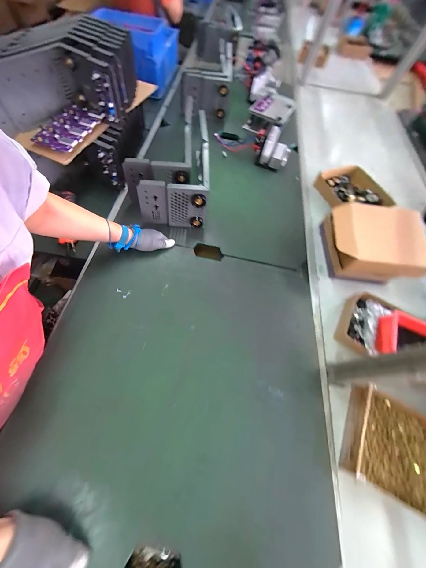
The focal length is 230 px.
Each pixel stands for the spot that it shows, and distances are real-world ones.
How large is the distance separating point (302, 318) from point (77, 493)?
0.558 meters

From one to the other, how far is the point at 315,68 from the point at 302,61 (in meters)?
0.090

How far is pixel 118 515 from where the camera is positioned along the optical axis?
37.6 centimetres

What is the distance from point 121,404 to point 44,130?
0.720 metres

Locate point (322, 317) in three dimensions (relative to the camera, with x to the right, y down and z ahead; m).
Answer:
(0.305, 0.092, 0.671)

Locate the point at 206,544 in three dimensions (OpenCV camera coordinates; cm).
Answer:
(-1.1, 40.1, 38.6)

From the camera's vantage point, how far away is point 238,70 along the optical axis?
116.7cm

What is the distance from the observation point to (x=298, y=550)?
383 mm

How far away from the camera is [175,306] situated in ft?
1.843

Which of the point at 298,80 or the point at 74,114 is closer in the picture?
the point at 74,114

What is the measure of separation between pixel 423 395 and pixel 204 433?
484mm

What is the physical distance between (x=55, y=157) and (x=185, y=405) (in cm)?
69.7

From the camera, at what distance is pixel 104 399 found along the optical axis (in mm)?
450

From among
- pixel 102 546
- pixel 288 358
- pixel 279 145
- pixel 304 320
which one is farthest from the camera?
pixel 279 145

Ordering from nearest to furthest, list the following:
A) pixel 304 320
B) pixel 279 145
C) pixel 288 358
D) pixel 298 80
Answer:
pixel 288 358 < pixel 304 320 < pixel 279 145 < pixel 298 80

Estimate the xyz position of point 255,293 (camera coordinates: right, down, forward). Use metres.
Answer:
(0.108, 0.022, 0.607)

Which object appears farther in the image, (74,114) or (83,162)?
(83,162)

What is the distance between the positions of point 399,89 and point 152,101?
4.216ft

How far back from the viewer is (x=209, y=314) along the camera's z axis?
0.563 m

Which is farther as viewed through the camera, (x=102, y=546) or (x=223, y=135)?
(x=223, y=135)

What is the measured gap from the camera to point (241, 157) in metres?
0.884

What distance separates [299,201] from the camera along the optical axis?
2.767ft

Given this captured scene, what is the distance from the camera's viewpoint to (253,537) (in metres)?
0.392
